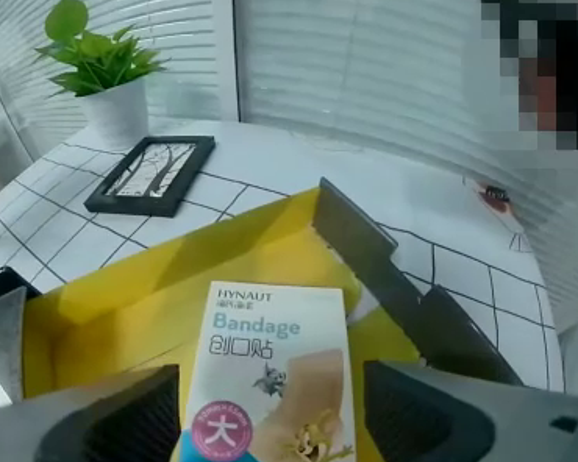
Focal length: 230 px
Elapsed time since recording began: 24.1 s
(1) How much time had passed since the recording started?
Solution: 24.1 s
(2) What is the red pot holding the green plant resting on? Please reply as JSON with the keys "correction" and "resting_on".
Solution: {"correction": "The pot is white, not red", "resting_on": "white table with dark grid lines"}
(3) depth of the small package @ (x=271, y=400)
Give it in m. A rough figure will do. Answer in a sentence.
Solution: The camera's distance to the small package @ (x=271, y=400) comes out to 0.10 m.
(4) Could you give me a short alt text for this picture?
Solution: A gripper reaches toward a bandage box at a yellow container on a white table with a black grid pattern.
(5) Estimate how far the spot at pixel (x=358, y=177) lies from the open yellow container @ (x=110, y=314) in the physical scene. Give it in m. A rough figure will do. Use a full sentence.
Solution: The straight-line distance between the open yellow container @ (x=110, y=314) and the spot at pixel (x=358, y=177) is 0.30 m.
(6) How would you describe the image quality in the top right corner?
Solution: Blocky and pixelated
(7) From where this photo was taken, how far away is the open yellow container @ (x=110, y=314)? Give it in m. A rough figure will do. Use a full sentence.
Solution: Seen from the camera, the open yellow container @ (x=110, y=314) lies at a depth of 0.14 m.
